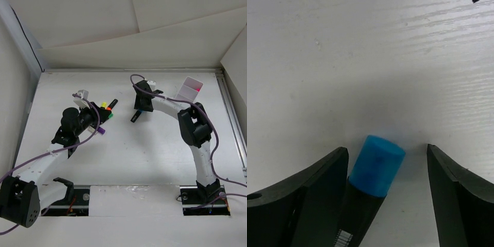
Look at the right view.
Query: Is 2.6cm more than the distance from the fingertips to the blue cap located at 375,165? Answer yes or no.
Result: Yes
